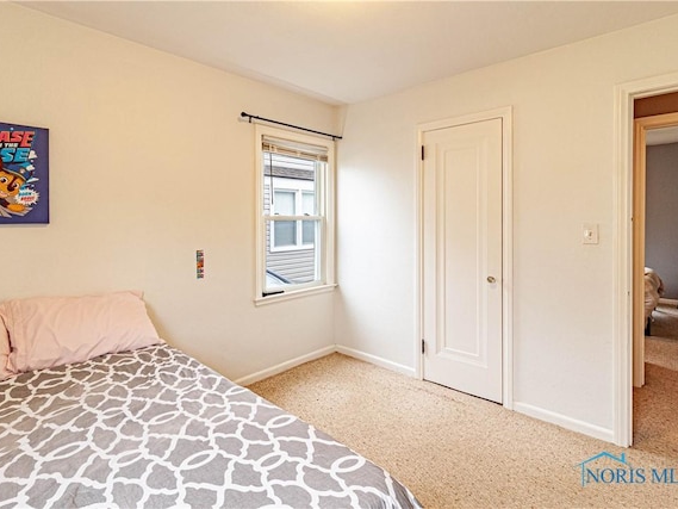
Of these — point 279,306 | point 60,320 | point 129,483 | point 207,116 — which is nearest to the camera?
point 129,483

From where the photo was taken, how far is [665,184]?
5941 mm

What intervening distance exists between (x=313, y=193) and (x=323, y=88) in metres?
0.96

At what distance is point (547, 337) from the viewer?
2584mm

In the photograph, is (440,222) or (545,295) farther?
(440,222)

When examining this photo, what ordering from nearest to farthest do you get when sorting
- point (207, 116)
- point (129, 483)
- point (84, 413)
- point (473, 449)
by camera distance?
point (129, 483)
point (84, 413)
point (473, 449)
point (207, 116)

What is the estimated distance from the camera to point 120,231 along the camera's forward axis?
7.57 ft

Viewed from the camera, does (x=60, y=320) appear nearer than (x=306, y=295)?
Yes

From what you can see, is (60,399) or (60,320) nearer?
(60,399)

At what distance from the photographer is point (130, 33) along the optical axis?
2230 millimetres

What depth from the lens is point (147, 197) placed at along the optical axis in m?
2.42

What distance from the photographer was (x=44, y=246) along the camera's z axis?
6.62 ft

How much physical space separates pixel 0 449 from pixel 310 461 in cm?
99

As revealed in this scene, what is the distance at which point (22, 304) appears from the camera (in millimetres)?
1874

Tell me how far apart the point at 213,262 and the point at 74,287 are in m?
0.91

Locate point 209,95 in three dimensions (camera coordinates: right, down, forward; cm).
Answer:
(-94, -115, 272)

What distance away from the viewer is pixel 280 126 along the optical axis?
3.19m

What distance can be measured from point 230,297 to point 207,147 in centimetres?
114

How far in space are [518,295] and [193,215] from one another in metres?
2.35

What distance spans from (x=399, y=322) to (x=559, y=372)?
1.25 metres

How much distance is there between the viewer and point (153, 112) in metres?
2.43

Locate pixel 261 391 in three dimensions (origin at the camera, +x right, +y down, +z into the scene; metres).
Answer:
(-0.61, 1.08, 2.97)

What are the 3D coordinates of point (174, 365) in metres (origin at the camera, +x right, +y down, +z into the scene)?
(-0.83, 0.56, 1.89)
